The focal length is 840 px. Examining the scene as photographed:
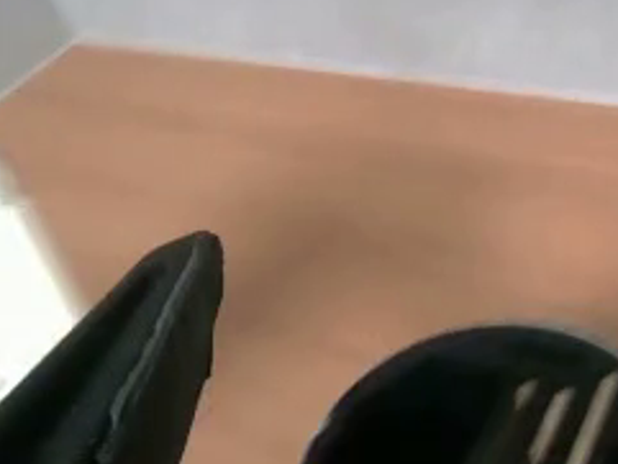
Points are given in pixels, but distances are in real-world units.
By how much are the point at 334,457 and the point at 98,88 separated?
3.048 feet

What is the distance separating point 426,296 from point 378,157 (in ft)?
0.750

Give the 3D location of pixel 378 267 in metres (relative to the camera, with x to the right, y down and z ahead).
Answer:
(0.062, 0.032, 0.727)

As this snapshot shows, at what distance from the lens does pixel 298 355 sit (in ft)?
2.211

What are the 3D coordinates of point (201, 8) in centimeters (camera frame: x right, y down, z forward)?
(-12.1, -26.4, 105.3)

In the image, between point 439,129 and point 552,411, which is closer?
point 552,411

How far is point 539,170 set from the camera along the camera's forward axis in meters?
0.766

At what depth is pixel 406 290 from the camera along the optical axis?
0.694 m

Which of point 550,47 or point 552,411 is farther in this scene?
point 550,47

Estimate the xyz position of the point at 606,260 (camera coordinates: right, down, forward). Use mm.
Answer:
(240, 22, 646)

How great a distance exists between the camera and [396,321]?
66.6 cm

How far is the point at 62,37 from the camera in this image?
1.193m

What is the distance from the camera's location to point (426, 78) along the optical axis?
0.893 metres

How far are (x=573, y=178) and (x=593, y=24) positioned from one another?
0.453 ft

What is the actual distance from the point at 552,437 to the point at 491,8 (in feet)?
1.843

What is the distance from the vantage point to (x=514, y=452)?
304mm

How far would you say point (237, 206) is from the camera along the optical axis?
870 mm

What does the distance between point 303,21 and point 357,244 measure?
31.4 cm

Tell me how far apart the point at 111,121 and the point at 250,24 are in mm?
217

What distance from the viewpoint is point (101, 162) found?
1.023 metres
